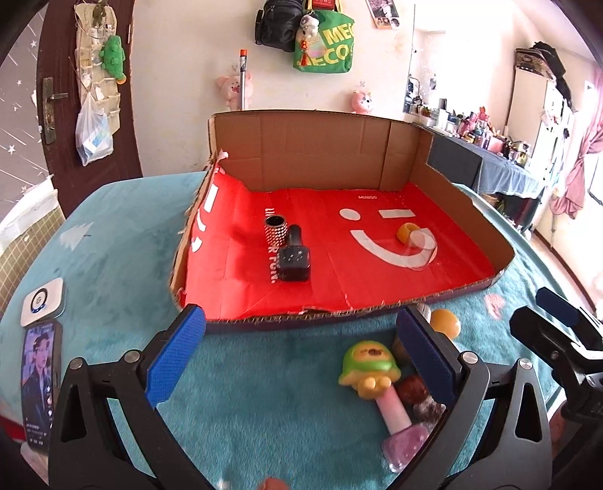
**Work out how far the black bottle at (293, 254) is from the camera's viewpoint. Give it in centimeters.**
23.6 centimeters

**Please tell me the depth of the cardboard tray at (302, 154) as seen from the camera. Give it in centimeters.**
35.3 centimeters

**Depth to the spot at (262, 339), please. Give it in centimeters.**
18.6 centimeters

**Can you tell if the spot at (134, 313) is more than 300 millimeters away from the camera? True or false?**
False

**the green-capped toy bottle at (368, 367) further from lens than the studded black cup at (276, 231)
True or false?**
False

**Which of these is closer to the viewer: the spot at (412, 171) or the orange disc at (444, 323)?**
The orange disc at (444, 323)

